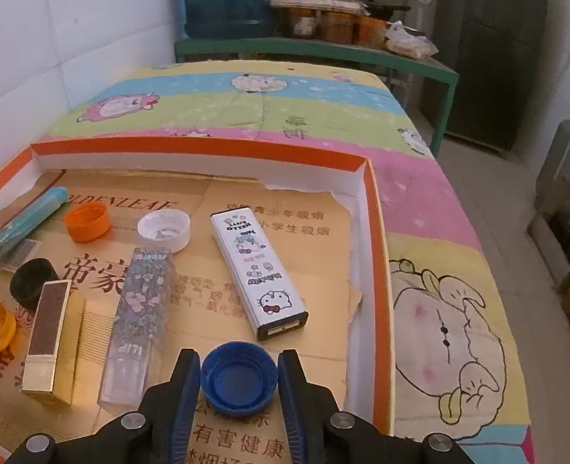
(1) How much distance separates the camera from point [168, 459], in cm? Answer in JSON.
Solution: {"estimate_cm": 5.7}
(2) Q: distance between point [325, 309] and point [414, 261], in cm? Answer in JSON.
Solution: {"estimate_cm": 7.5}
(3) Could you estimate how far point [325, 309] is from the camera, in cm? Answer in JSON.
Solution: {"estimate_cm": 15.8}
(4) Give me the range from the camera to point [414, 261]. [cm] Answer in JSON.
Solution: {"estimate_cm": 19.5}
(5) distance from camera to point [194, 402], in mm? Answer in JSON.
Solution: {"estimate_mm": 91}
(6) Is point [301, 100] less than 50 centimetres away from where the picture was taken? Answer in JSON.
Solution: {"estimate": true}
